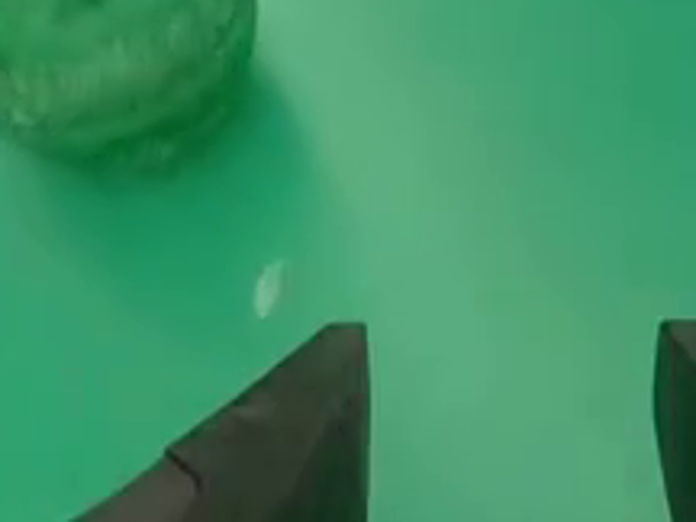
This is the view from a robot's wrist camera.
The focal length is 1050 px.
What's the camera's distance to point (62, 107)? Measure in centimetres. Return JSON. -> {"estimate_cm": 21.3}
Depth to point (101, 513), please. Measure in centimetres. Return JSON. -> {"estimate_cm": 6.8}
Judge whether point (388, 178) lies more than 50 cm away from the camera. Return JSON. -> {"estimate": false}
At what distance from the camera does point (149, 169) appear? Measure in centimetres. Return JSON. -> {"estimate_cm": 24.9}
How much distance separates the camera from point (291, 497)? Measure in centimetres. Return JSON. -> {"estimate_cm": 6.8}
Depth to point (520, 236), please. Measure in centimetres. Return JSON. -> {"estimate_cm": 22.9}
